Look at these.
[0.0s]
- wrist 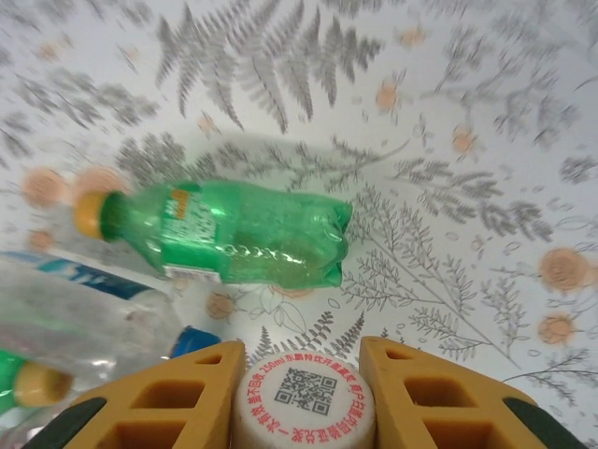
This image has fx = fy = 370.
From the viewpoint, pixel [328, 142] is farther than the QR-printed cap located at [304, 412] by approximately 17.9 centimetres.
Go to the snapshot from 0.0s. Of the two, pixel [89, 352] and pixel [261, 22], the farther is pixel [261, 22].
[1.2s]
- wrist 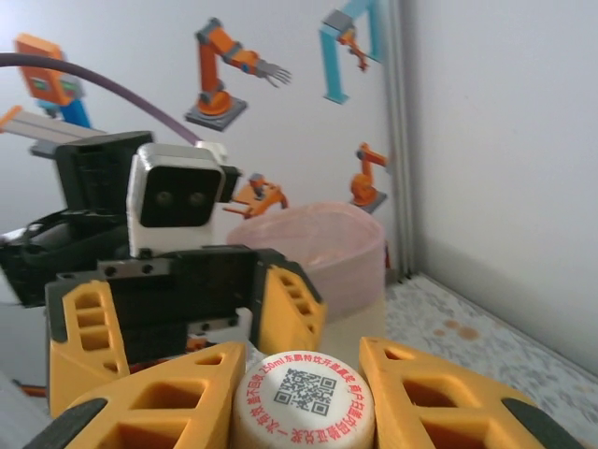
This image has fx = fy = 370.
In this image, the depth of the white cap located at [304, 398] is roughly 7.6 centimetres.
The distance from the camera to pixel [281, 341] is 22.0 centimetres.
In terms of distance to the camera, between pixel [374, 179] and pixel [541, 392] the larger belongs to pixel [374, 179].
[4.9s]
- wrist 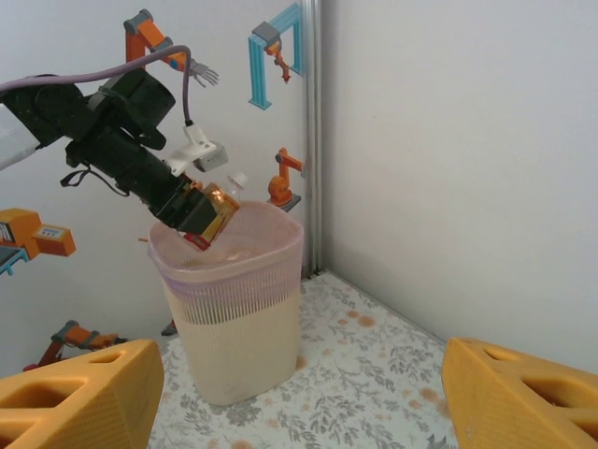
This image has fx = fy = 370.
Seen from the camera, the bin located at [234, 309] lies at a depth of 56.6 centimetres.
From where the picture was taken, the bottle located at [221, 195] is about 52.9 centimetres away.
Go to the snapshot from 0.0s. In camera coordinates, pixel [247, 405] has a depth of 6.2 centimetres.
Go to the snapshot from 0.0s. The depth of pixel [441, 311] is 24.2 centimetres.
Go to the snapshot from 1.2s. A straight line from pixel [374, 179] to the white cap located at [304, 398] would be 86.5 centimetres long.
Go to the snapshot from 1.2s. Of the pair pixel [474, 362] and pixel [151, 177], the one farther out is pixel [474, 362].
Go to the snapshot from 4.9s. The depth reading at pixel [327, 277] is 104.4 centimetres.
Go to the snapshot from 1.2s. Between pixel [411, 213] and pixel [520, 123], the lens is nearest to pixel [520, 123].
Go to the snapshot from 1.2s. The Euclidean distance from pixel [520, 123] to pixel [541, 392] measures 45.3 centimetres.
